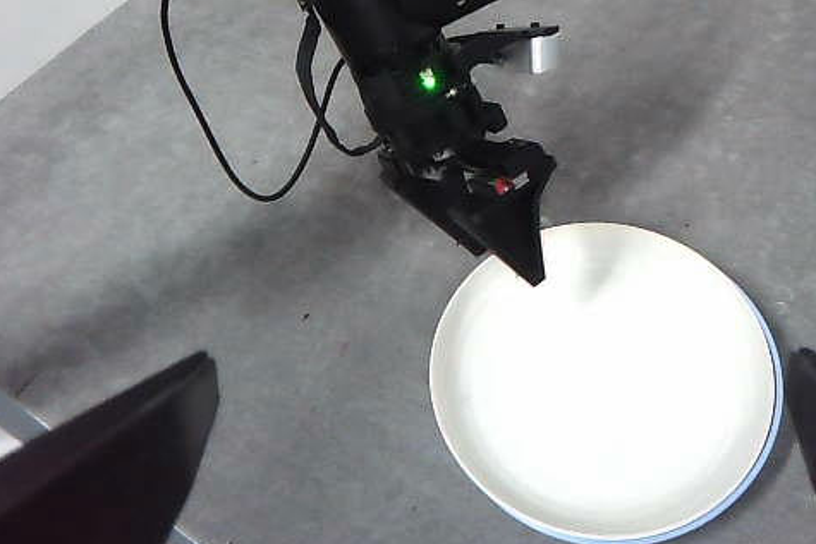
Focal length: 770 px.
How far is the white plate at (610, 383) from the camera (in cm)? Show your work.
Real span ≈ 21.5 cm
Edges: (469, 276), (743, 495)
Span in the image = √((743 − 469)² + (495 − 276)²) = 351 px
Distance from the camera = focal length × real span / span in the image = 770 × 21.5 / 351 = 47.2 cm
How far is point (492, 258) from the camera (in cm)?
53.7
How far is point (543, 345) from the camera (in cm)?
50.0
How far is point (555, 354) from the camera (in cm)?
49.6
